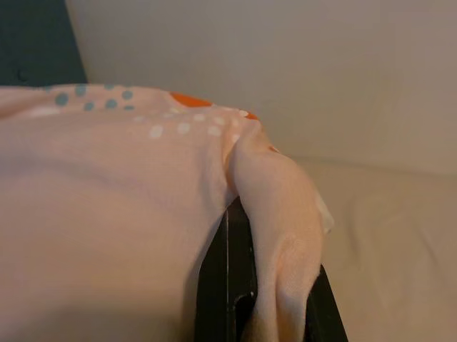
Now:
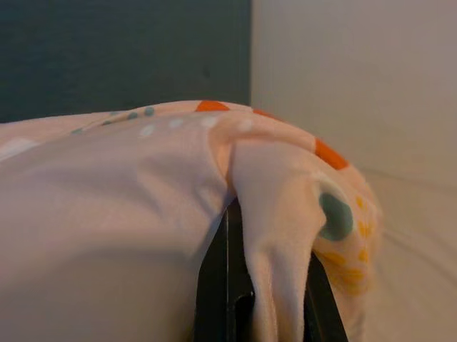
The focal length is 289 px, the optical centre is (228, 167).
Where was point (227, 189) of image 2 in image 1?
moved
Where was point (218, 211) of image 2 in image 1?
moved
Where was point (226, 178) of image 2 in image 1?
moved
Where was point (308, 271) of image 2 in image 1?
on the gripper
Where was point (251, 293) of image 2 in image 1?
on the gripper
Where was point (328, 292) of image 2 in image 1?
on the gripper
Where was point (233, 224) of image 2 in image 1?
on the gripper
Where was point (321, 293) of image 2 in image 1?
on the gripper
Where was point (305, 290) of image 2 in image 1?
on the gripper
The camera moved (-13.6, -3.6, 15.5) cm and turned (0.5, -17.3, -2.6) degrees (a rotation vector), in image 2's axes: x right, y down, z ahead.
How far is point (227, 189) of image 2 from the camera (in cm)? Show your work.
In image 1: it moved, so can't triangulate
Estimated depth ≈ 10.1 cm
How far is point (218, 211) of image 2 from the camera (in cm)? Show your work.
In image 1: it moved, so can't triangulate
Estimated depth ≈ 9.7 cm
